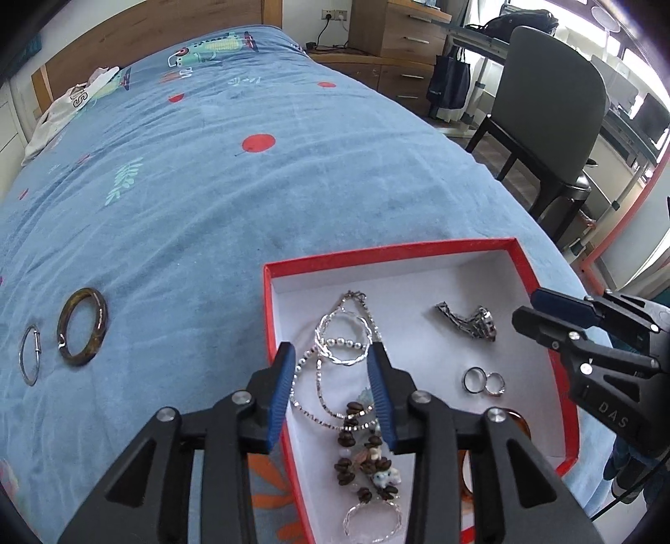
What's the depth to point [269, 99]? 37.6 cm
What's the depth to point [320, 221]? 21.8 cm
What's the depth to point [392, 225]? 22.0 cm
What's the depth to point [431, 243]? 16.5 cm
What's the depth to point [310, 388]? 15.3 cm
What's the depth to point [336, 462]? 13.0 cm
